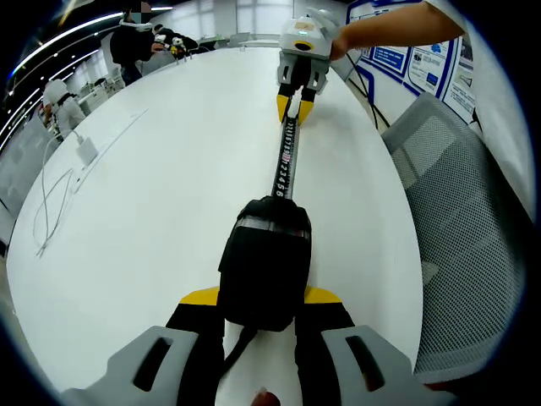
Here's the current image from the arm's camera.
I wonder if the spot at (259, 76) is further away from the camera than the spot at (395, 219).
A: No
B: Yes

B

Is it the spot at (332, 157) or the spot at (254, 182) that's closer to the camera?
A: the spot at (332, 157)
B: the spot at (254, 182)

B

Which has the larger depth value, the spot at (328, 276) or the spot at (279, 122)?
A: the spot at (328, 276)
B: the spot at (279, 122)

B

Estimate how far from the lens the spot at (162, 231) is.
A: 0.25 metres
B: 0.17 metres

B

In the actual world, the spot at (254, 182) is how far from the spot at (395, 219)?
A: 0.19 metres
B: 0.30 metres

A

